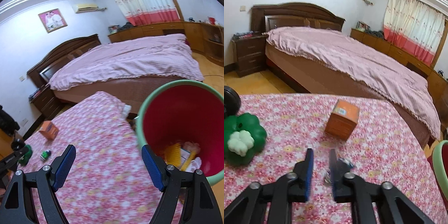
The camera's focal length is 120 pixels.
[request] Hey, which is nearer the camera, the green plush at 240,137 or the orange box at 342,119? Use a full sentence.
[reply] From the camera's viewpoint, the closer of the green plush at 240,137 and the orange box at 342,119 is the green plush.
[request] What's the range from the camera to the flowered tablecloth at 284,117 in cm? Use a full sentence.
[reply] The flowered tablecloth at 284,117 appears at a camera distance of 21.5 centimetres.
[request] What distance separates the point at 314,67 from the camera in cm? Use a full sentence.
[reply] The distance between the camera and the point at 314,67 comes out to 90.1 centimetres.
